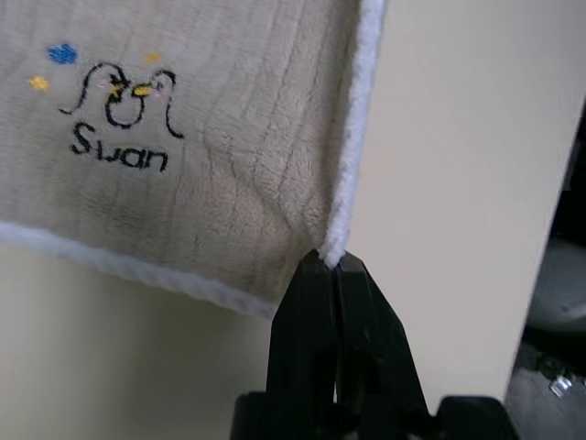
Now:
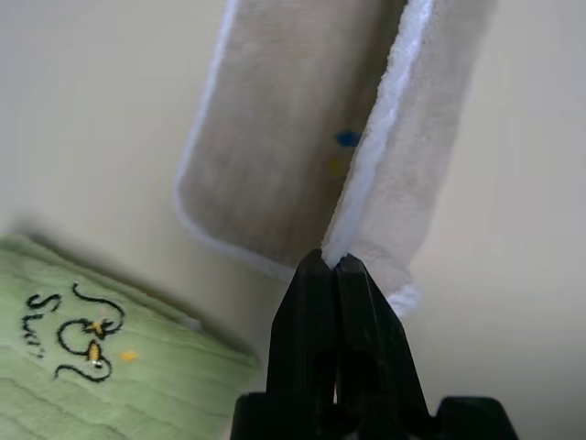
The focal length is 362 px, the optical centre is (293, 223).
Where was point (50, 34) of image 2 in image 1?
out of view
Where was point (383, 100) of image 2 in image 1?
moved
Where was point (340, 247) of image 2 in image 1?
moved
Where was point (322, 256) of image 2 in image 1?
on the gripper
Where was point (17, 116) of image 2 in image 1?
out of view
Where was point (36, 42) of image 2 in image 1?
out of view
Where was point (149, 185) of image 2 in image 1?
out of view
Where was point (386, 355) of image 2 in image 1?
on the gripper
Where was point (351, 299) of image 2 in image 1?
on the gripper
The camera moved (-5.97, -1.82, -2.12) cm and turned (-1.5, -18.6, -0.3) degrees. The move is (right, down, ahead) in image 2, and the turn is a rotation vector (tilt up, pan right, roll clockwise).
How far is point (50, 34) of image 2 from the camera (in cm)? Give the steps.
In image 1: out of view, so can't triangulate
Estimated depth ≈ 21.1 cm
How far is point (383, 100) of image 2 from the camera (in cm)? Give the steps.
In image 1: it moved, so can't triangulate
Estimated depth ≈ 9.8 cm
